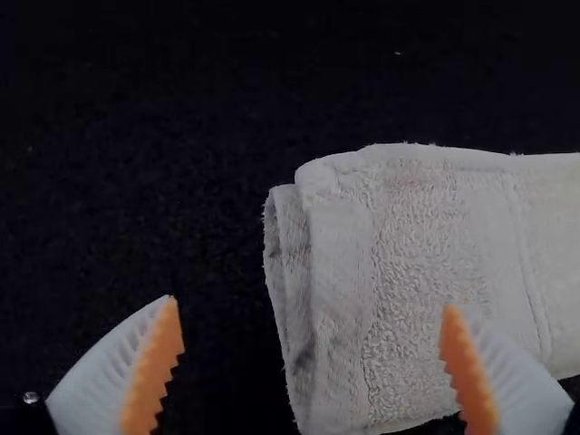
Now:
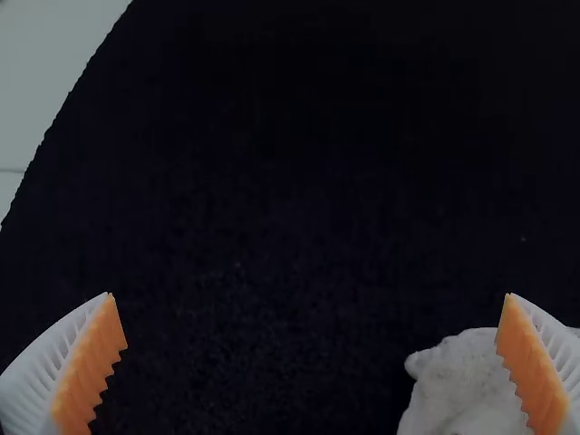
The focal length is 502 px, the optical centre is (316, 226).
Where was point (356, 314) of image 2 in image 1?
[162, 178]
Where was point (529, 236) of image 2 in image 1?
[406, 50]
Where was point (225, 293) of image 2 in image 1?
[16, 186]
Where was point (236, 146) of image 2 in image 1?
[40, 24]
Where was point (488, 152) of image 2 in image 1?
out of view
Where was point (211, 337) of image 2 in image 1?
[5, 243]
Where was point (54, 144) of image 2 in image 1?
out of view
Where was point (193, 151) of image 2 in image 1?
out of view
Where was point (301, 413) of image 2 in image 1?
[104, 322]
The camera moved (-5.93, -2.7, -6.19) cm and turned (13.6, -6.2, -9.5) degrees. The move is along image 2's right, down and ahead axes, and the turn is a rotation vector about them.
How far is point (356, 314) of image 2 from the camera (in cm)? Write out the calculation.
Same point in image 1: (162, 178)
Lens distortion: too large to triangulate
Depth ≈ 25.1 cm
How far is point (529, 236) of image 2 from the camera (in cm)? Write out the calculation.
Same point in image 1: (406, 50)
Lens distortion: too large to triangulate
Depth ≈ 29.3 cm
